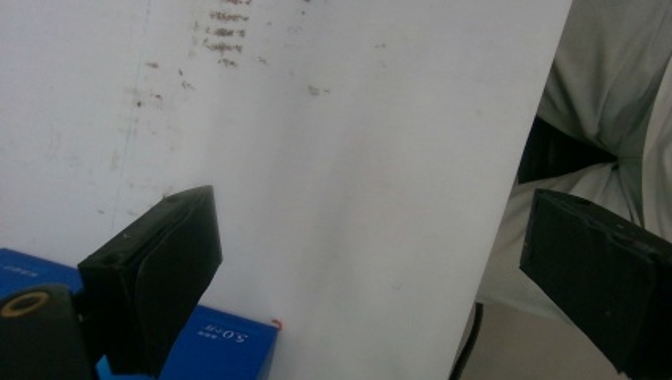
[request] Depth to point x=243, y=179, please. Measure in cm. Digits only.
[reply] 26.8
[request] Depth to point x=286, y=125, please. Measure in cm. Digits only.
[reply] 26.2
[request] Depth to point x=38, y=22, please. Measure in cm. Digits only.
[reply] 26.3
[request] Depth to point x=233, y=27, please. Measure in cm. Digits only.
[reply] 25.5
